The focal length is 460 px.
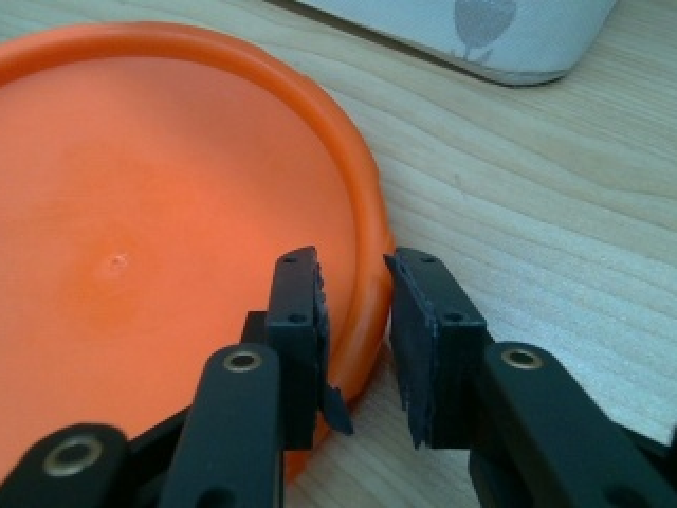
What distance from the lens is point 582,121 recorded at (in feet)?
0.486

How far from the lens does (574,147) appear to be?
0.471 ft

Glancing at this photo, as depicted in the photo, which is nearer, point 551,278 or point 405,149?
point 551,278

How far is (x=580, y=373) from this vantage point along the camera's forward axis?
0.111 meters

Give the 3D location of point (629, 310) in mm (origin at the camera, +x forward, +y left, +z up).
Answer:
(118, -73, -14)

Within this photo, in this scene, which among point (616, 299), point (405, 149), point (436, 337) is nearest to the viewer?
point (436, 337)

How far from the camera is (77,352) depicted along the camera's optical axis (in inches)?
3.92

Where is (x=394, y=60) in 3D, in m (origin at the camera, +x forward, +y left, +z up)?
(0.168, -0.020, 0.070)

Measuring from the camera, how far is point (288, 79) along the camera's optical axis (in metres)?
0.133

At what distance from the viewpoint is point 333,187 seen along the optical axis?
0.391 ft

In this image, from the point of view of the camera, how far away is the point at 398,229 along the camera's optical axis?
0.438 ft

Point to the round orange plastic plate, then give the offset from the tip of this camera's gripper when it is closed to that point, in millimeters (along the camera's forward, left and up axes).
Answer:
(113,263), offset (2, 61, 4)

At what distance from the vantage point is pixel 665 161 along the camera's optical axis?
0.455 feet

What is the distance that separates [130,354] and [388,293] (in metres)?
0.058

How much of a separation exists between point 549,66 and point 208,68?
0.358 ft

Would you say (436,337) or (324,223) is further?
(324,223)

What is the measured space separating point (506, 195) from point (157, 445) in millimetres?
114
